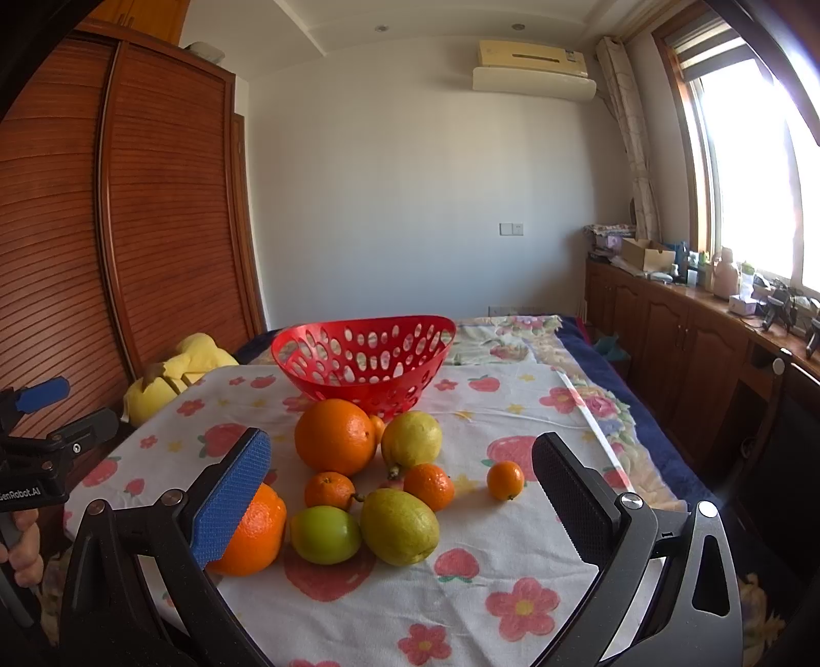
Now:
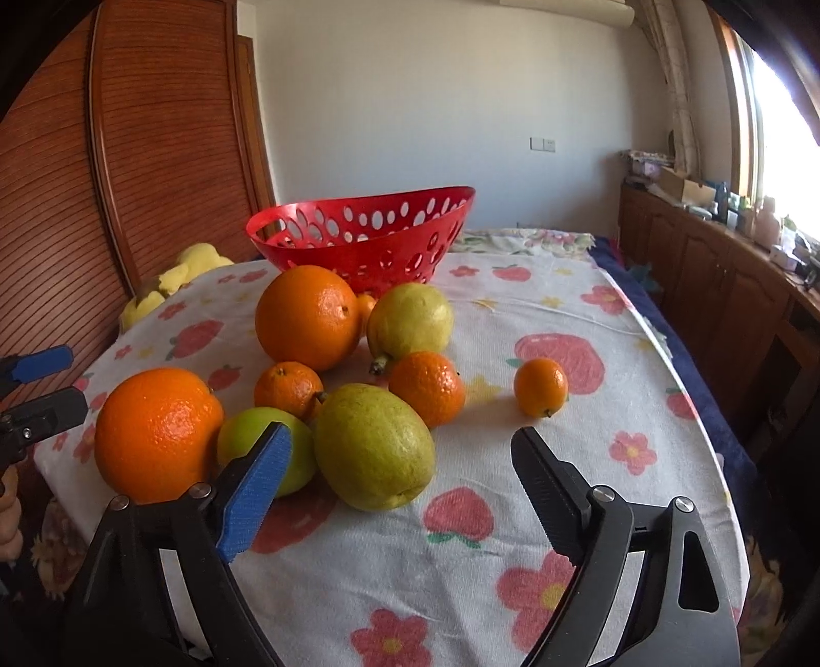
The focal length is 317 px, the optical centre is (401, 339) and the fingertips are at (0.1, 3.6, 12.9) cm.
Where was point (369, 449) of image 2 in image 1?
[404, 528]
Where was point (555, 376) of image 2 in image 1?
[515, 473]
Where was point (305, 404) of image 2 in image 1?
[346, 501]
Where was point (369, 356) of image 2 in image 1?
[383, 464]
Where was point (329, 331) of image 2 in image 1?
[357, 449]
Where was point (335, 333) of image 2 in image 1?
[361, 451]
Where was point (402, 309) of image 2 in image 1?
[408, 434]
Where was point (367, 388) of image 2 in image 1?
[395, 492]
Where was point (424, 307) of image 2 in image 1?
[423, 431]
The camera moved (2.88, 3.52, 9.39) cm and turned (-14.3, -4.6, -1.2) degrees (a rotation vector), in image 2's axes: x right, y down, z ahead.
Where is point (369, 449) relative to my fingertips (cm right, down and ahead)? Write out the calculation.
Match in image 1: (404, 528)
Lens distortion: large, but it mostly cancels out here
Without the rotation = (404, 528) rotated by (14.3, 4.6, 1.2) degrees = (425, 434)
Shift in x = 425 − 369 = 56 px
Pixels from centre = 425 − 401 = 24 px
Depth = (focal length × move right − pixels from centre × move ahead) ÷ shift = (317 × 2.88 − 24 × 9.39) ÷ 56 = (912.96 − 225.36) ÷ 56 = 687.6 ÷ 56 = 12.3 cm
Right of the camera = (x − centre x) × depth ÷ focal length = (369 − 401) × 12.3 ÷ 317 = -1.2 cm
Down from the camera = (y − centre y) × depth ÷ focal length = (449 − 339) × 12.3 ÷ 317 = 4.3 cm
Offset = (right, down, depth) − fingertips = (-1.2, 4.3, 12.3) − (0.1, 3.6, 12.9) = (-1.3, 0.7, -0.6) cm
If I closed now, would that point be between the fingertips? yes
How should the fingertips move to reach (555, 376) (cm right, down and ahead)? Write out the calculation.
Match in image 1: (515, 473)
Lens distortion: too large to triangulate
Estimated depth ≈ 17.1 cm
Right of the camera ≈ 9.2 cm
Down from the camera ≈ 2.2 cm
Offset = (right, down, depth) − fingertips = (9.2, 2.2, 17.1) − (0.1, 3.6, 12.9) = (9.1, -1.4, 4.2) cm
If I closed now, would that point be between the fingertips? no
